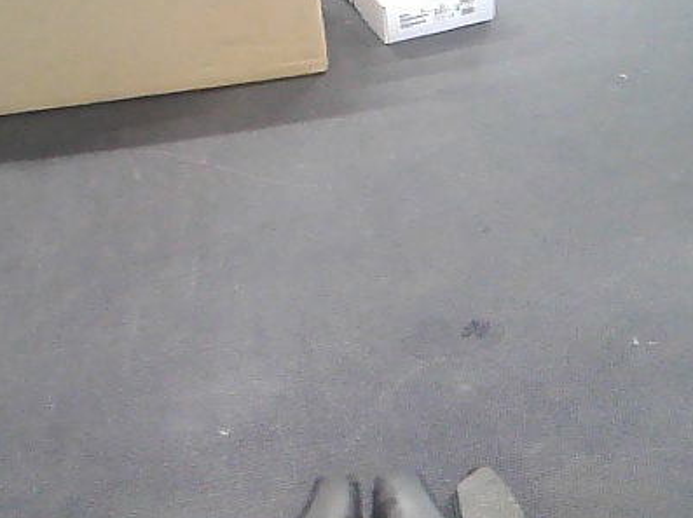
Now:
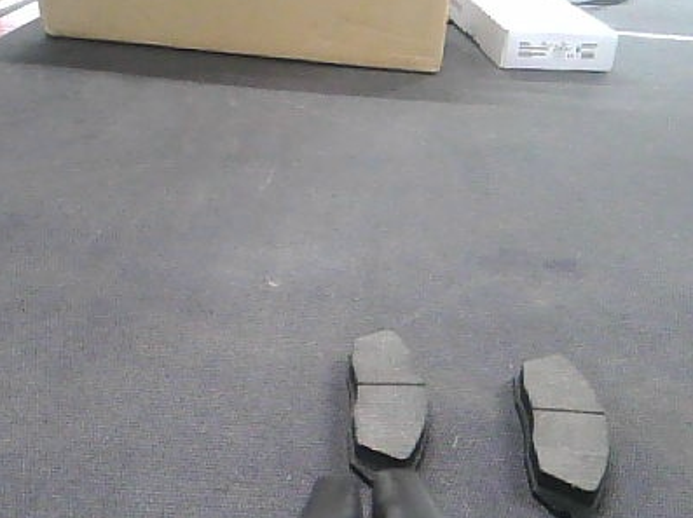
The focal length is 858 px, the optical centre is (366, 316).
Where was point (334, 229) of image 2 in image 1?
[265, 338]
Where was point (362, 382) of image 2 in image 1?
out of view
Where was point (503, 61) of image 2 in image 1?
[388, 37]
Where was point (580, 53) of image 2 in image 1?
[460, 10]
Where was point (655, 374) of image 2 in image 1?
[572, 453]
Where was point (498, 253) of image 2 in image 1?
[418, 329]
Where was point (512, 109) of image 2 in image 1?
[405, 107]
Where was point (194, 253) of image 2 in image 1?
[145, 410]
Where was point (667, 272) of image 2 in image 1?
[572, 312]
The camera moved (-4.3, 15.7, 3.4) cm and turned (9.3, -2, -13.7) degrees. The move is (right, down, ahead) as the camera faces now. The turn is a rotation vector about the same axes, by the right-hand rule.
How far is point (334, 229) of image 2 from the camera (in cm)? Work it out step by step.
Match in image 1: (265, 338)
Lens distortion: small
Without the rotation = (265, 338) rotated by (-9.3, 2, 13.7) degrees = (275, 456)
Shift in y = 456 - 229 = 227 px
Pixels from centre = 456 - 316 = 140 px
Depth = (focal length * move down - pixels from centre * move ahead) / shift = (858 * 15.7 - 140 * 3.4) / 227 = (13470.6 - 476) / 227 = 12994.6 / 227 = 57.2 cm
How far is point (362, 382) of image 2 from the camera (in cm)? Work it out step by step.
Match in image 1: out of view, so can't triangulate
Estimated depth ~ 39.4 cm
